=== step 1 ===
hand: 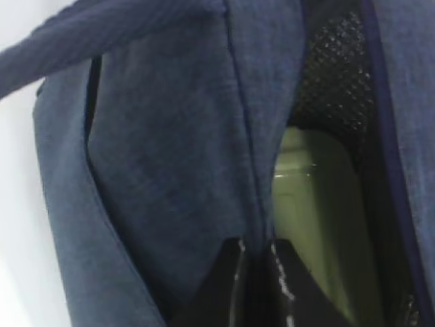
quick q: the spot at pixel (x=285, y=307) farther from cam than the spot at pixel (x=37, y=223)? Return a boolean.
false
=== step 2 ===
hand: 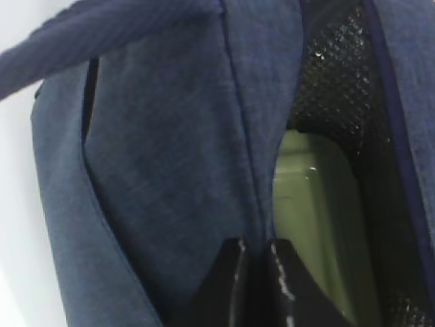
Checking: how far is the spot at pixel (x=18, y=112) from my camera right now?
23 cm
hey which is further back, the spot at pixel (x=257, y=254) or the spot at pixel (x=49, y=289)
the spot at pixel (x=49, y=289)
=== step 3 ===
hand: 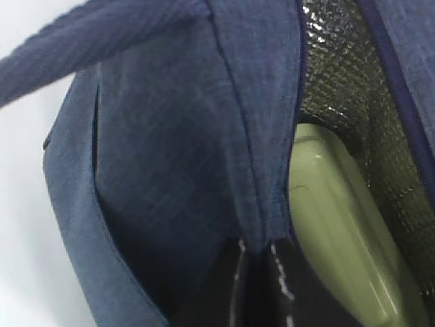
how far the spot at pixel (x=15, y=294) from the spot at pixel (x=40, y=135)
9 cm
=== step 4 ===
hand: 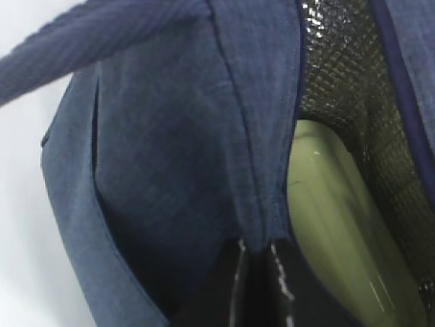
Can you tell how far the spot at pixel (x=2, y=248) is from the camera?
24 cm
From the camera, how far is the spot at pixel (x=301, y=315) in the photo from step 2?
9 cm
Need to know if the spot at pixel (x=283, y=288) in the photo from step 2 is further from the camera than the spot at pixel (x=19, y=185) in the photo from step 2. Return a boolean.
false
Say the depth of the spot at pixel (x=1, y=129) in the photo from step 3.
27 cm
